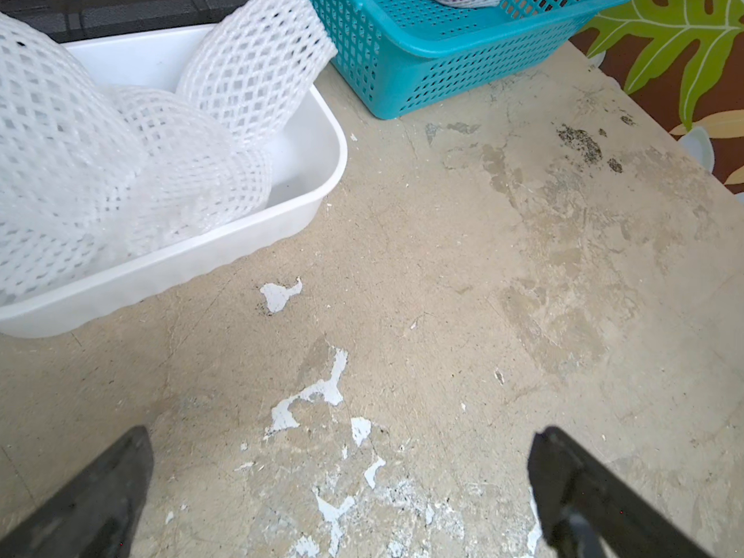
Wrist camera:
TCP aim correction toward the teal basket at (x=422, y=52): right by 5.8 centimetres and up by 6.9 centimetres
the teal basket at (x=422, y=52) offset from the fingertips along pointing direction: 25.0 centimetres
